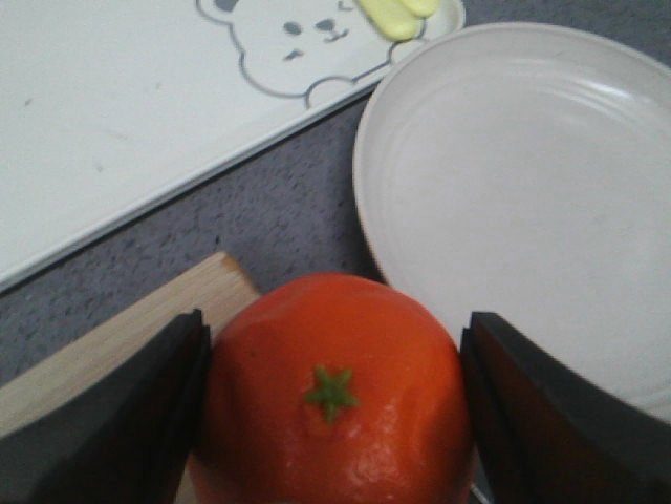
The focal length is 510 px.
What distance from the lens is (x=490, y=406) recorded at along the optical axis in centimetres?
9.5

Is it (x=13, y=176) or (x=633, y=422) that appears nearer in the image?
(x=633, y=422)

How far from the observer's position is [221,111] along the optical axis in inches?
9.39

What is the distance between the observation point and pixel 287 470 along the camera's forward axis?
0.281ft

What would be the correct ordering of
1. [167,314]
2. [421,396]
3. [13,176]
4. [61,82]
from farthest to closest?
[61,82], [13,176], [167,314], [421,396]

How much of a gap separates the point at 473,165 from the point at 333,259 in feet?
0.28

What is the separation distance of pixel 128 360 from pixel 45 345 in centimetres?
10.7

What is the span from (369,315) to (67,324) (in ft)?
0.41

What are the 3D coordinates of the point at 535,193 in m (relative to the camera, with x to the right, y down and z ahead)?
(0.092, -0.016, 0.239)

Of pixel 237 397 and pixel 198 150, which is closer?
pixel 237 397

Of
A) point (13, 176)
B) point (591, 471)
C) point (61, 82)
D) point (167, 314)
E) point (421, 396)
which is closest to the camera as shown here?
point (591, 471)

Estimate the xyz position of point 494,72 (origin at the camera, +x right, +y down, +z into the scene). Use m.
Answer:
(0.080, -0.079, 0.262)

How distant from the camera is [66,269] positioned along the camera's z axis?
0.628 ft

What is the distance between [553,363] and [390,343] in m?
0.03

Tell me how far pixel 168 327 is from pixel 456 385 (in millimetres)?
60

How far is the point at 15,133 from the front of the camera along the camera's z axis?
0.22 metres

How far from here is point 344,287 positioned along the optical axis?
0.373ft

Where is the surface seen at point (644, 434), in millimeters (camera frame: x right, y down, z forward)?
(41, 27, 68)

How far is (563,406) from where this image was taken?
76 mm

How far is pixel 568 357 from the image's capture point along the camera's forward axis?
0.20 m

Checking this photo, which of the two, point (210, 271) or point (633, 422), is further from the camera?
point (210, 271)

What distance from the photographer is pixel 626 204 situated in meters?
0.24
